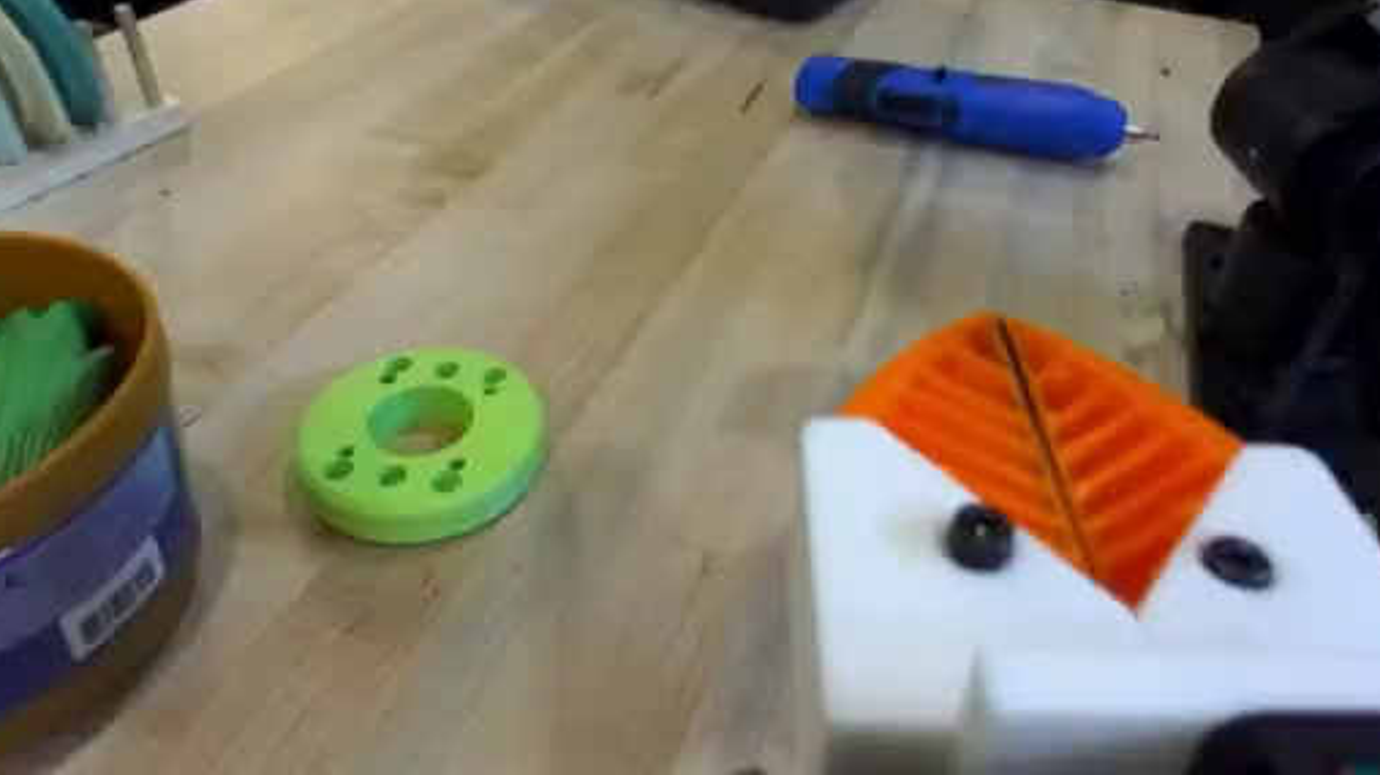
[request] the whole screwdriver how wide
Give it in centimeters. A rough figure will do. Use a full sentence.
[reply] The true width of the whole screwdriver is 4 cm.
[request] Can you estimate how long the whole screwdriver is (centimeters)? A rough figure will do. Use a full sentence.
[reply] At its longest, the whole screwdriver measures roughly 20 cm.
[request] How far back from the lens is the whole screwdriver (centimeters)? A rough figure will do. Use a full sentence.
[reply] Seen from the camera, the whole screwdriver lies at a depth of 61 cm.
